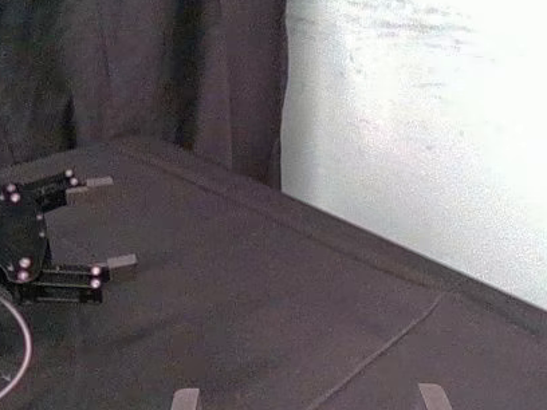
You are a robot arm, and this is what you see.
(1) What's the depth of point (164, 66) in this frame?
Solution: about 830 millimeters
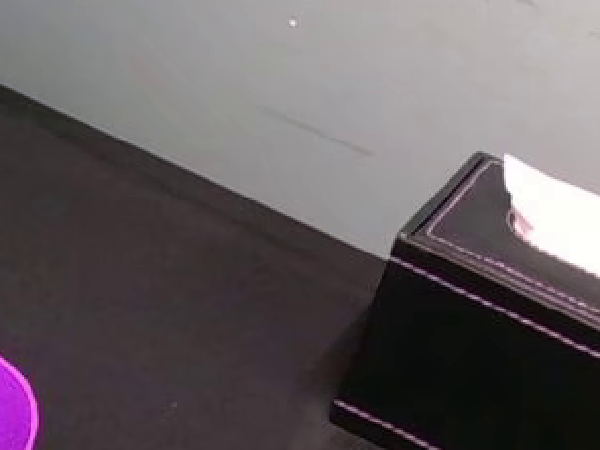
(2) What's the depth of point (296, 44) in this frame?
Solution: about 722 millimeters
